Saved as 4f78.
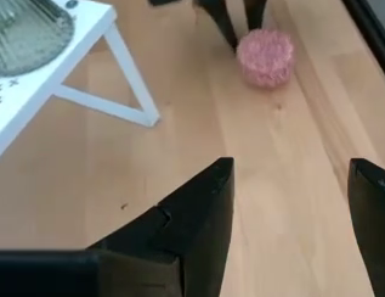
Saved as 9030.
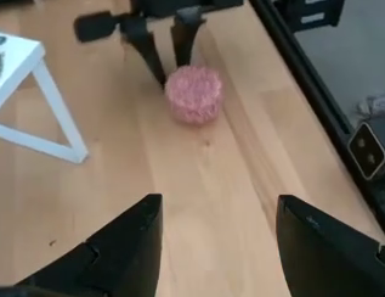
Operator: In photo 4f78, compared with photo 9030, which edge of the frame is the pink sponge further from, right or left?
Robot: Left
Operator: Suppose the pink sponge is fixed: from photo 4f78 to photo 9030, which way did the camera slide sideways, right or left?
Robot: Right
